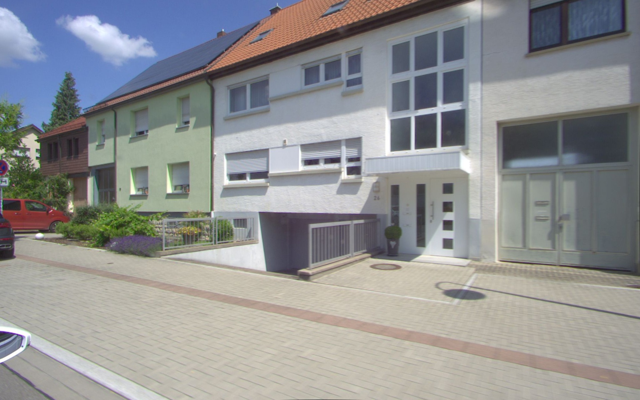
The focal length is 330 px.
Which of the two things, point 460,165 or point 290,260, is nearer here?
point 460,165

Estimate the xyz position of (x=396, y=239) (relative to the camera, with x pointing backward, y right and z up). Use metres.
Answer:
(-9.04, 2.11, -0.88)

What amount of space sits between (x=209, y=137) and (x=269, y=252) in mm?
5472

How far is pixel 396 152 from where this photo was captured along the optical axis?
9.72 metres

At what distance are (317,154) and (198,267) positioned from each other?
538 centimetres

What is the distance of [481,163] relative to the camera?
8.45m

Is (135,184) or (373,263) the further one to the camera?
(135,184)

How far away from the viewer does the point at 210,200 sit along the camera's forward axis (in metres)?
14.1

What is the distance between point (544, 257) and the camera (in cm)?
791

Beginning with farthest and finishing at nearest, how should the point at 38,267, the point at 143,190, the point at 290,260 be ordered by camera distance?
the point at 143,190 > the point at 290,260 > the point at 38,267

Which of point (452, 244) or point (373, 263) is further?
point (452, 244)

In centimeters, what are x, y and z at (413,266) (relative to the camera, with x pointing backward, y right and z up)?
(-783, 223, -140)

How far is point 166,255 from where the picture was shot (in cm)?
943

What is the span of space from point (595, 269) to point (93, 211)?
18343mm

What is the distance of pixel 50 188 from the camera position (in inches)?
848

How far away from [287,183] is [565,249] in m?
8.33

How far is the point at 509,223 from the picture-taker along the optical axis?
8.35 m

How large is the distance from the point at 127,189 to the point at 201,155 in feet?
20.6

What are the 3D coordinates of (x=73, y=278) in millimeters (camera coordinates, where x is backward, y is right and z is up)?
(-6785, -5121, -1449)

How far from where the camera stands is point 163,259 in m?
9.01

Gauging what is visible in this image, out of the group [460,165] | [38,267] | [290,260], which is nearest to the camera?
[460,165]

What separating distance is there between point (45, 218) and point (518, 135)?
2273 cm

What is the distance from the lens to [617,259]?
7201 mm
